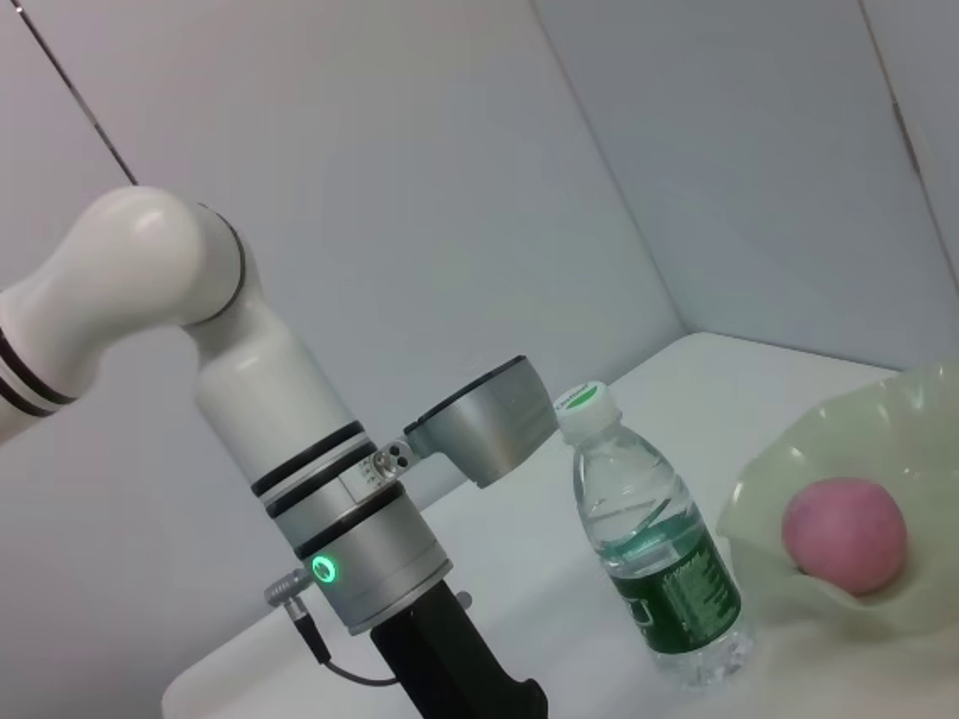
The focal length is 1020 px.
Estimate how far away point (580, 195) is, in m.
0.968
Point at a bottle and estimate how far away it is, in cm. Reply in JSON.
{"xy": [660, 564], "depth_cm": 52.8}
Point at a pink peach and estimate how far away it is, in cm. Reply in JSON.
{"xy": [843, 532], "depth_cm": 54.0}
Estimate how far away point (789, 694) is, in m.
0.530
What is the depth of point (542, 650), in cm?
66.6
